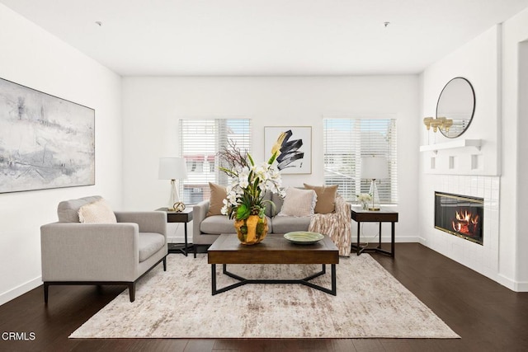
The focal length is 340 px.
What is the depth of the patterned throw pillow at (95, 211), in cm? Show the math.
Opposite edges: (77, 212), (114, 212)
Real size ~ 35.7 cm
Apparent size = 114 - 77 = 37 px
Distance from the camera = focal length * real size / apparent size = 340 * 35.7 / 37 = 328.1 cm
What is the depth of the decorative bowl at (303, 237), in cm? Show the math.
Opposite edges: (283, 237), (324, 237)
Real size ~ 39.6 cm
Apparent size = 324 - 283 = 41 px
Distance from the camera = focal length * real size / apparent size = 340 * 39.6 / 41 = 328.4 cm
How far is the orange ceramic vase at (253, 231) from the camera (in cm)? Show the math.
Opposite edges: (234, 227), (269, 227)
Real size ~ 32.8 cm
Apparent size = 269 - 234 = 35 px
Distance from the camera = focal length * real size / apparent size = 340 * 32.8 / 35 = 318.6 cm
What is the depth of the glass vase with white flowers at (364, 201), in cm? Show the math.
Opposite edges: (363, 193), (363, 210)
Real size ~ 24.2 cm
Apparent size = 210 - 193 = 17 px
Distance from the camera = focal length * real size / apparent size = 340 * 24.2 / 17 = 484.0 cm
